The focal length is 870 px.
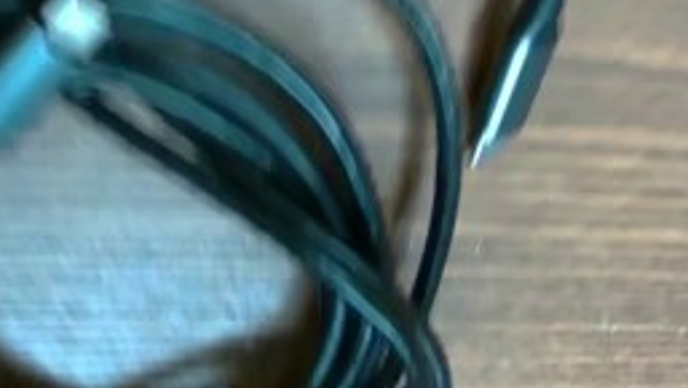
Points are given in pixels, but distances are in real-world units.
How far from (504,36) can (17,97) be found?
0.294ft

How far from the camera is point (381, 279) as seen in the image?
0.170 metres

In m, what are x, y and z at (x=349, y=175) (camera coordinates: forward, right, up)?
(0.166, 0.001, 0.003)

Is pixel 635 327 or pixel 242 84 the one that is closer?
pixel 242 84

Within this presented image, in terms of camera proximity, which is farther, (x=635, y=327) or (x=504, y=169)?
(x=635, y=327)

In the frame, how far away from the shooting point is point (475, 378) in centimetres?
19.6

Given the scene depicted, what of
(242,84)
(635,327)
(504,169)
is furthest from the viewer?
(635,327)

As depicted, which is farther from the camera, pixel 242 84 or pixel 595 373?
pixel 595 373

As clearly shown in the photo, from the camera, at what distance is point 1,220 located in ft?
0.513

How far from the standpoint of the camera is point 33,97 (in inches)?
5.44

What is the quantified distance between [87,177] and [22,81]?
2.9 centimetres

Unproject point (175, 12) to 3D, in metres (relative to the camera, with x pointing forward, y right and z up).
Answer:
(0.146, -0.029, 0.031)

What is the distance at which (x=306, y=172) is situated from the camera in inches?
6.31

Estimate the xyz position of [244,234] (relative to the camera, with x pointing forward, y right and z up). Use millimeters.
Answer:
(170, -20, -8)

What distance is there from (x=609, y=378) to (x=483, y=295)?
0.137 feet

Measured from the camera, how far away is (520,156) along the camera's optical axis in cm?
17.9

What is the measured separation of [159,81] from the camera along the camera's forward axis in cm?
14.6

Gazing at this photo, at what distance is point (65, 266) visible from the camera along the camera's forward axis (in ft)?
0.534

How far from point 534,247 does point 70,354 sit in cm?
9.8

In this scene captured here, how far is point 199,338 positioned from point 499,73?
7.9cm

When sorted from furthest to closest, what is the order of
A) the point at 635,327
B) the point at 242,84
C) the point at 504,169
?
the point at 635,327 → the point at 504,169 → the point at 242,84

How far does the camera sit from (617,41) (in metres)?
0.174

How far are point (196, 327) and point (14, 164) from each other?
49mm
